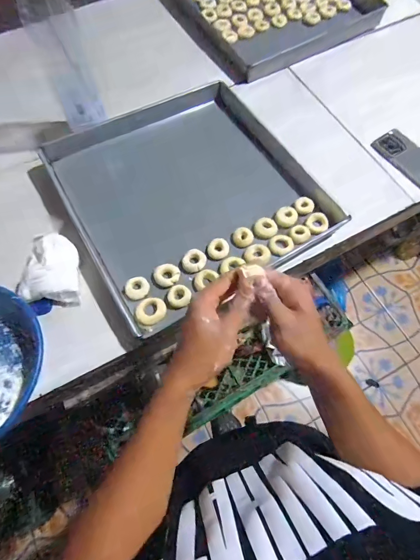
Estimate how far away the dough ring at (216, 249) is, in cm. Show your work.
Endpoints: (206, 249), (229, 249)
Actual size ≈ 4.5 cm
Size in the image = 229 - 206 = 23 px
Focal length ≈ 320 px
Depth = focal length × actual size / size in the image = 320 × 4.5 / 23 = 62.6 cm
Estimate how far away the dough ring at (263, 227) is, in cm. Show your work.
Endpoints: (252, 228), (278, 228)
Actual size ≈ 5.0 cm
Size in the image = 278 - 252 = 26 px
Depth = focal length × actual size / size in the image = 320 × 5.0 / 26 = 61.5 cm
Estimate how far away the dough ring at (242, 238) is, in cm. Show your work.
Endpoints: (231, 237), (254, 237)
Actual size ≈ 4.5 cm
Size in the image = 254 - 231 = 23 px
Depth = focal length × actual size / size in the image = 320 × 4.5 / 23 = 62.6 cm
